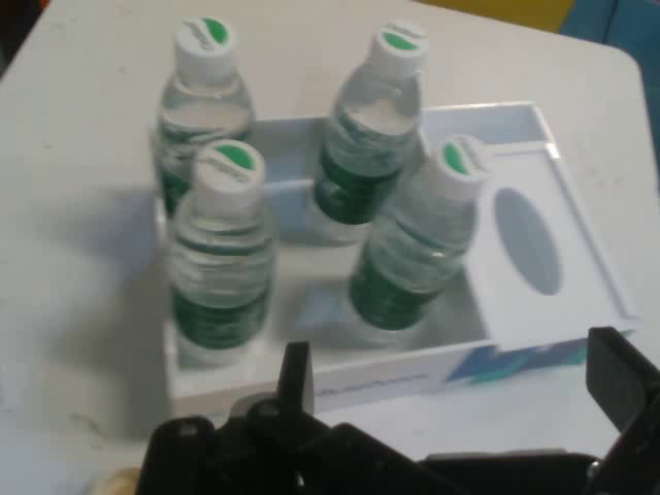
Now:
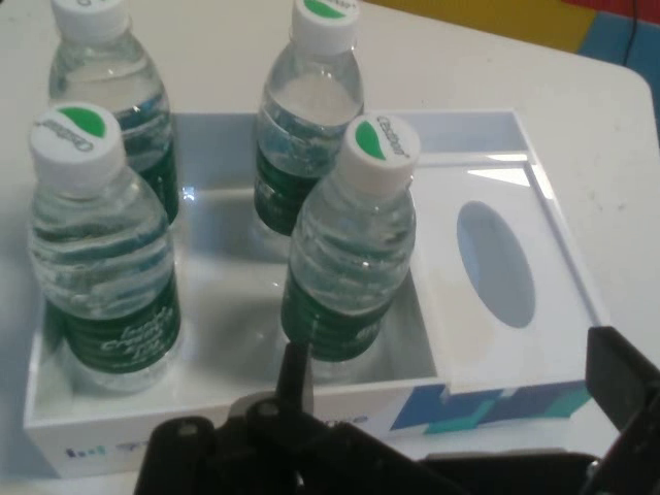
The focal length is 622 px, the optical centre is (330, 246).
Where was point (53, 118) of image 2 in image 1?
[213, 156]
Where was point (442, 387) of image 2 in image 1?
[493, 347]
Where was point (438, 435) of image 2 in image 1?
[481, 384]
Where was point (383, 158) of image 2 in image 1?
[467, 173]
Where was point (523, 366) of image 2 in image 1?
[557, 328]
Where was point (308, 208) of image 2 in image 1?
[393, 211]
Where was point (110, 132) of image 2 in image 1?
[257, 165]
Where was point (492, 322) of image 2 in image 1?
[529, 292]
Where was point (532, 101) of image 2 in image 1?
[536, 84]
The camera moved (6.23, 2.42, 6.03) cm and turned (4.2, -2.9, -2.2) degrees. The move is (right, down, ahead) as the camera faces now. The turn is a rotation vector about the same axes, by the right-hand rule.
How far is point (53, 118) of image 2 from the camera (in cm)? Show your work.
In image 1: (213, 156)
Lens distortion: small
Without the rotation = (213, 156) rotated by (-4.2, 2.9, 2.2) degrees = (249, 199)
Parallax in x = 249 - 53 = 196 px
Pixels from centre = 249 - 330 = -81 px
Depth = (focal length · move right - pixels from centre · move ahead) / parallax = (622 · 6.23 - (-81) · 6.03) / 196 = (3875.06 - (-488.43)) / 196 = 4363.49 / 196 = 22.3 cm
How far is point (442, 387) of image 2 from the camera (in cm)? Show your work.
In image 1: (493, 347)
Lens distortion: small
Without the rotation = (493, 347) rotated by (-4.2, 2.9, 2.2) degrees = (525, 403)
Parallax in x = 525 - 442 = 83 px
Pixels from centre = 525 - 330 = 195 px
Depth = (focal length · move right - pixels from centre · move ahead) / parallax = (622 · 6.23 - 195 · 6.03) / 83 = (3875.06 - 1175.85) / 83 = 2699.21 / 83 = 32.5 cm
